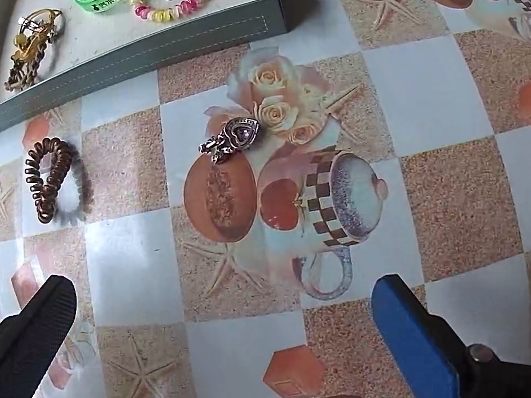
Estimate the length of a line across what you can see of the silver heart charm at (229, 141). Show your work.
Actual span ≈ 3.3 cm
Edges: (211, 158), (256, 119)
Span in the image = sqrt((256 - 211)^2 + (158 - 119)^2) = 60 px
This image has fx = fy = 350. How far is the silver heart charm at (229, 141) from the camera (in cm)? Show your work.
Depth = focal length * actual span / span in the image = 350 * 3.3 / 60 = 19.2 cm
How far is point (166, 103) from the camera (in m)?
0.217
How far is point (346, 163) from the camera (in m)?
0.174
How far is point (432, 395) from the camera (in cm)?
6.2
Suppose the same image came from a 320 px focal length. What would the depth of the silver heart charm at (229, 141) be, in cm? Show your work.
Depth = focal length * actual span / span in the image = 320 * 3.3 / 60 = 17.6 cm
